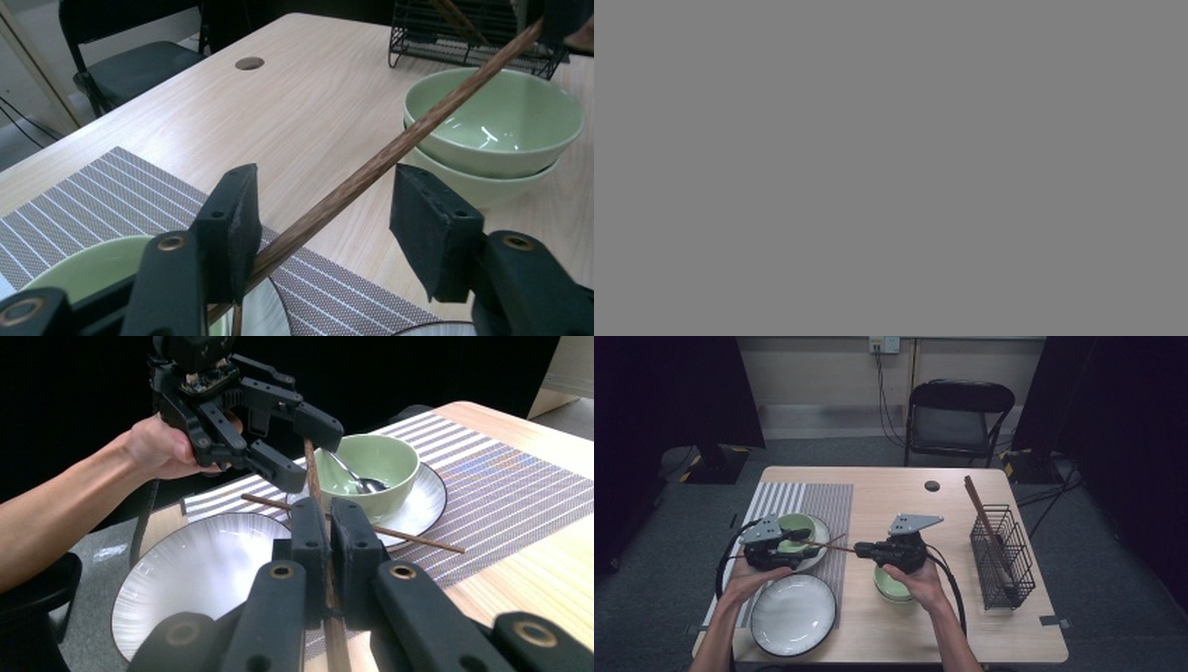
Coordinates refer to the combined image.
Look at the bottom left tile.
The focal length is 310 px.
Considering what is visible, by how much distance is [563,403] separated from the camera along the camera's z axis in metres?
1.660

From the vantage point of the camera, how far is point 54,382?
97.4cm

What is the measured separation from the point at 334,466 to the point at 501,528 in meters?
0.193

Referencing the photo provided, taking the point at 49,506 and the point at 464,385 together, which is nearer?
the point at 49,506

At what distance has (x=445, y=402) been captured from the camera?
60.22 inches

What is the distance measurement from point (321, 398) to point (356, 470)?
3.820ft

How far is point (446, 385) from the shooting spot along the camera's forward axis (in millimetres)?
1483

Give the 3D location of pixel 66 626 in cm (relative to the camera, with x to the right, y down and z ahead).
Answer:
(-87.7, 47.3, 115.2)

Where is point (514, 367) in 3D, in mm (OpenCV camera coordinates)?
(836, -518, 1154)

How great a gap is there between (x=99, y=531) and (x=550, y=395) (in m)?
2.471

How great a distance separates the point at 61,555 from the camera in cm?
34.7

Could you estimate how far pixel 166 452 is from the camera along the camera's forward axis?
0.848ft

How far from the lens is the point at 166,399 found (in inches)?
8.29

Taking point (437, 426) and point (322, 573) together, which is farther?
point (437, 426)

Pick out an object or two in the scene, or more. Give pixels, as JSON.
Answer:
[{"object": "chopstick", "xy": [312, 479]}]

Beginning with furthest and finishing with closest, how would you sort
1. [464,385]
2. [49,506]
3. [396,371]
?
[396,371] → [464,385] → [49,506]

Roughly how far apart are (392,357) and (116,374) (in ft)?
4.007

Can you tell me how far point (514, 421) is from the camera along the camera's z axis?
0.473 m
